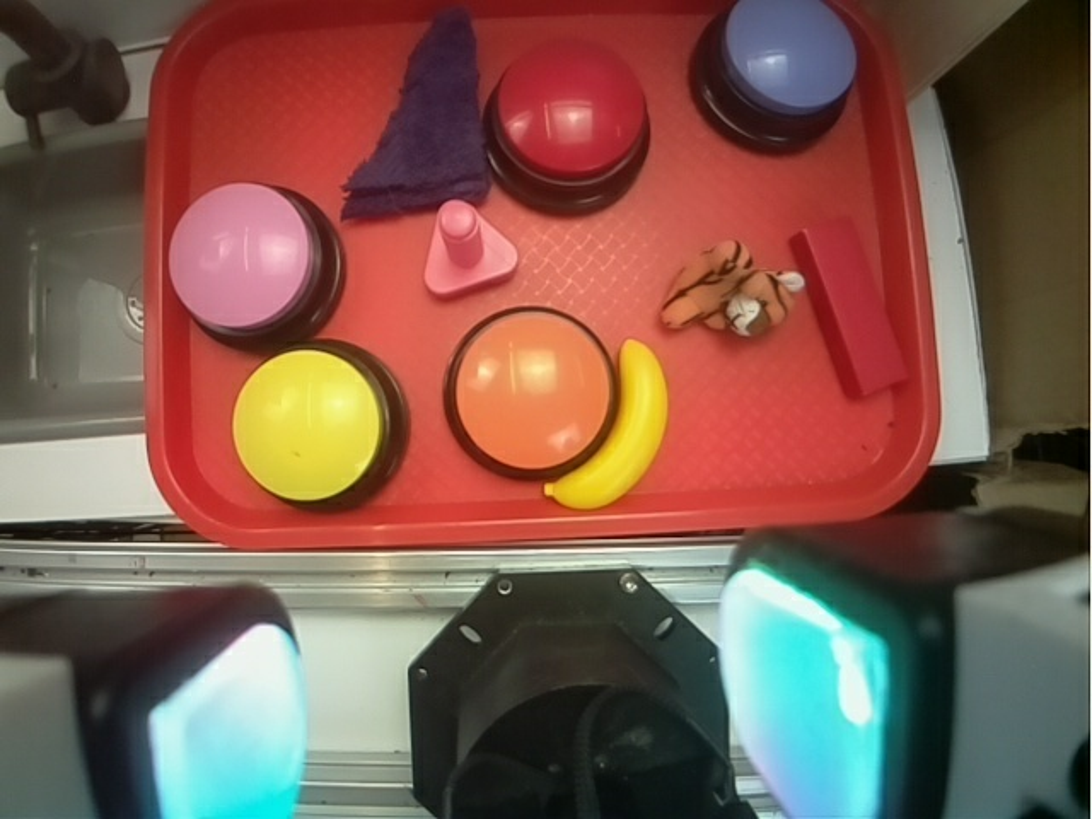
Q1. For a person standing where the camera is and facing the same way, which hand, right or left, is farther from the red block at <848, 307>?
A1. Left.

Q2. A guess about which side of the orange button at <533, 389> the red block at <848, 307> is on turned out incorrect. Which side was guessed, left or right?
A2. Left.

